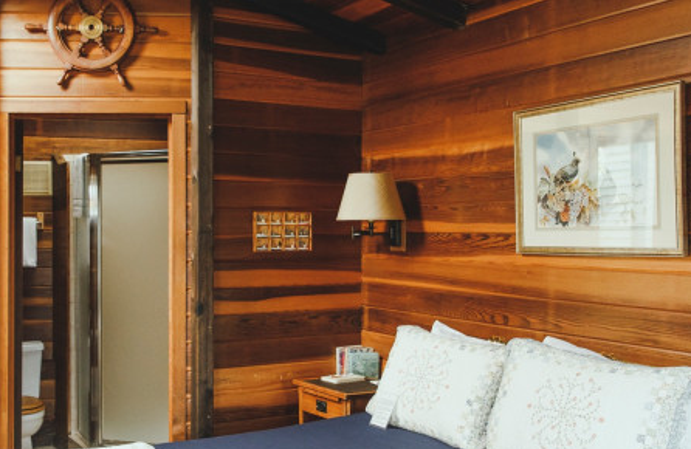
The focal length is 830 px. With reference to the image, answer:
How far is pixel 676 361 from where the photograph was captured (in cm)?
294

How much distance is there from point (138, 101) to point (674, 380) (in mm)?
2663

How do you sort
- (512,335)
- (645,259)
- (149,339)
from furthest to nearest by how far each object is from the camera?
(149,339) > (512,335) > (645,259)

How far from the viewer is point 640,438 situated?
8.18 feet

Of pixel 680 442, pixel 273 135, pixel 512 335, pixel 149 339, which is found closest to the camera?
pixel 680 442

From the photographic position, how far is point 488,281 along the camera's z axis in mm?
3708

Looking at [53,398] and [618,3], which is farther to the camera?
[53,398]

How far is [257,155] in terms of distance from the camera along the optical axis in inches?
166

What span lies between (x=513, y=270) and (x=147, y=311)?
2576 millimetres

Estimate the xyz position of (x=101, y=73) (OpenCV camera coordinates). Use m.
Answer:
(-1.17, -0.72, 3.90)

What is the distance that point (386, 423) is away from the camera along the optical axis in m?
3.38

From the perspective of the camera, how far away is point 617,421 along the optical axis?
101 inches

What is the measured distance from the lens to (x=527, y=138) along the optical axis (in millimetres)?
3489

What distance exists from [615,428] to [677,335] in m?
0.55

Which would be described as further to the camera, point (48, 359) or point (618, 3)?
point (48, 359)

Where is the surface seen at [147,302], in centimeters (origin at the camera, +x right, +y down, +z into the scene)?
(-126, 50, 520)

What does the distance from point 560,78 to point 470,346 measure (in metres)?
1.14

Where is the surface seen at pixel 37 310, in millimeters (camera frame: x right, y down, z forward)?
(-2048, 572, 5365)

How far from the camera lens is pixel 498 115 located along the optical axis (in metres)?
3.68

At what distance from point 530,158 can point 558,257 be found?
426 millimetres

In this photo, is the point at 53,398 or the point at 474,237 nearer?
the point at 474,237

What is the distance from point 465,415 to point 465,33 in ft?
5.85

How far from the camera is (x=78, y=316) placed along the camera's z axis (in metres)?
5.36
